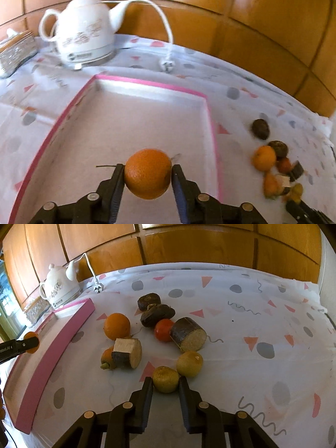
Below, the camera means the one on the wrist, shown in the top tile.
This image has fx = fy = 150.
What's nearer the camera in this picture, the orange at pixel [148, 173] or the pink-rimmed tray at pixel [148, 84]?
Looking at the orange at pixel [148, 173] and the pink-rimmed tray at pixel [148, 84], what sits nearer the lens is the orange.

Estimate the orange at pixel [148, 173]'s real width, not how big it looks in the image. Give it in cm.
Width-wise, the orange at pixel [148, 173] comes in at 3.5 cm.

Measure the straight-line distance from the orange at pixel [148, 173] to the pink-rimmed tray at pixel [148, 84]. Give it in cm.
distance from the orange at pixel [148, 173] to the pink-rimmed tray at pixel [148, 84] is roughly 16.4 cm

